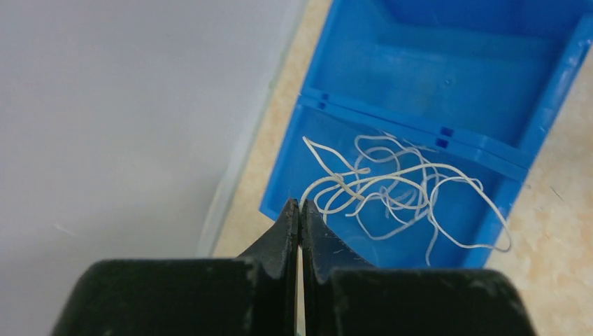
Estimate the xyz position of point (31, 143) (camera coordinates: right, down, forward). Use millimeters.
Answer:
(-312, -28, 346)

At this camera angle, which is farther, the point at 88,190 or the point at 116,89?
the point at 88,190

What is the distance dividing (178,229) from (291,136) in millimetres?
330

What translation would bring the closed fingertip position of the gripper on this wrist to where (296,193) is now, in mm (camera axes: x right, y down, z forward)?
(-6, 15, 253)

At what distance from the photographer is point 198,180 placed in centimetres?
54.6

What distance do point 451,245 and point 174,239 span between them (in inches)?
18.25

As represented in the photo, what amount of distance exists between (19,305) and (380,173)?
0.520 m

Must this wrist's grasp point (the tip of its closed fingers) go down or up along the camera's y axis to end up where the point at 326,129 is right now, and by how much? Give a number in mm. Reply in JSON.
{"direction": "up", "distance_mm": 69}

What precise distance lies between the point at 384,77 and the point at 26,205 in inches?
19.06

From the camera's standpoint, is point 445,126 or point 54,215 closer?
point 445,126

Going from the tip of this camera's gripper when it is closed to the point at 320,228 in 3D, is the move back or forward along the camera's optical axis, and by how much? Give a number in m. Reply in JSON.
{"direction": "back", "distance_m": 0.045}

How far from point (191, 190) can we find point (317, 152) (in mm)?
265

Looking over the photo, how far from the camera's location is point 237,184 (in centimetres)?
57.0

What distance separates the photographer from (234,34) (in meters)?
0.476

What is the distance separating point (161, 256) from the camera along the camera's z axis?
0.553 metres

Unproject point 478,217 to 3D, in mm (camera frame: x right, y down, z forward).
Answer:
(195, 54, 330)

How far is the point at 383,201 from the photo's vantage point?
1.290 feet

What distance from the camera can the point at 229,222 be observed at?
57.1cm

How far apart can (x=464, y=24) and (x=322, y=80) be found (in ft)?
0.579

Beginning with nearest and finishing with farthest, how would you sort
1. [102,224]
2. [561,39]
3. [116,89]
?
[561,39]
[116,89]
[102,224]

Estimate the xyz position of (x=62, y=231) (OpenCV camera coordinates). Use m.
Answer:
(-0.327, 0.087, 0.409)

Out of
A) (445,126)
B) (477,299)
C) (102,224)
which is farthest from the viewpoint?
(102,224)

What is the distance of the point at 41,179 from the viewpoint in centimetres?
36.7

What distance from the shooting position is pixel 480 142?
0.802 feet

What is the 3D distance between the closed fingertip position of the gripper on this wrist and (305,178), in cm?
25.7

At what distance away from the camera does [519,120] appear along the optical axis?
320mm

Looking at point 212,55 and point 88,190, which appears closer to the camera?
point 88,190
